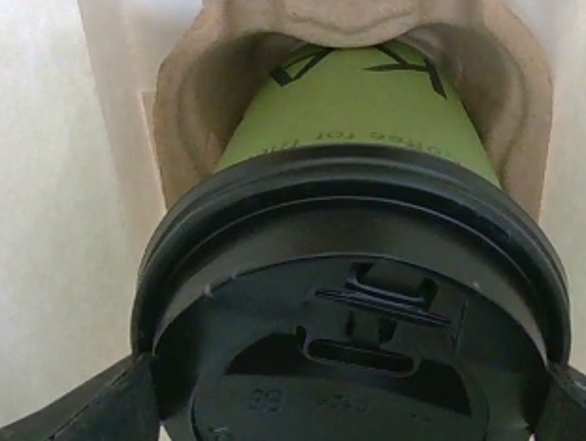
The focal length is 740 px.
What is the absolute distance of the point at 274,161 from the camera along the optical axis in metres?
0.132

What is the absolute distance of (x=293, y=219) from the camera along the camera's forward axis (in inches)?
4.93

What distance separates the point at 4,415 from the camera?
0.308m

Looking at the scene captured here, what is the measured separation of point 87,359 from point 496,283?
0.685 ft

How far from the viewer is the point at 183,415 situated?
14.0 centimetres

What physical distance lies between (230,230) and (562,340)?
0.065 m

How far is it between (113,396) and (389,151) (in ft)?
0.200

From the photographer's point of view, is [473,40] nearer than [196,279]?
No

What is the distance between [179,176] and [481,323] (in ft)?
0.431

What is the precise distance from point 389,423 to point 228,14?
0.125 metres

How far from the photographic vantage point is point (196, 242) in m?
0.134

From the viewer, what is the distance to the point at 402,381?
0.131 meters

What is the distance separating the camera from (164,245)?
137 mm

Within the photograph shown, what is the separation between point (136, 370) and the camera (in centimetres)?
13.2

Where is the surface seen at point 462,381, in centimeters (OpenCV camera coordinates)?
(3.1, 2.9, 13.0)

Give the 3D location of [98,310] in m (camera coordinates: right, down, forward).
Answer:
(-0.072, 0.034, 0.281)

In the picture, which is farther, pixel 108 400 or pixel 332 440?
pixel 332 440

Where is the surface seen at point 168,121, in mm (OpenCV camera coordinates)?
(-36, -29, 224)

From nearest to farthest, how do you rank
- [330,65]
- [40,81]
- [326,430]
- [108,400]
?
[108,400]
[326,430]
[330,65]
[40,81]

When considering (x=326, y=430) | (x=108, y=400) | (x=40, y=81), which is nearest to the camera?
(x=108, y=400)

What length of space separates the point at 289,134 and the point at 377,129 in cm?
1.8

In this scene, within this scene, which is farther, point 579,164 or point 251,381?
point 579,164

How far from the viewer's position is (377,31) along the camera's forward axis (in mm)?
208
